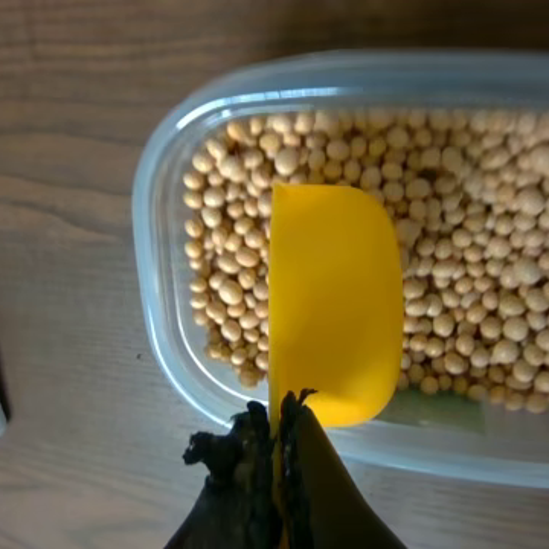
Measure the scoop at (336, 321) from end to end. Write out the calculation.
Actual size ~ 5.9 cm
Edges: (336, 186), (336, 426)
Size in the image = 426 - 186 = 240 px
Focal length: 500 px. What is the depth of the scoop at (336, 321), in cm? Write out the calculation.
Distance = focal length * actual size / size in the image = 500 * 5.9 / 240 = 12.3 cm
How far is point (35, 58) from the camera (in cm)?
21.8
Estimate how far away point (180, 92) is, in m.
0.206
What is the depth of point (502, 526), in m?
0.244
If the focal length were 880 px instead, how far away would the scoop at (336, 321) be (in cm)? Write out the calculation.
Distance = focal length * actual size / size in the image = 880 * 5.9 / 240 = 21.6 cm
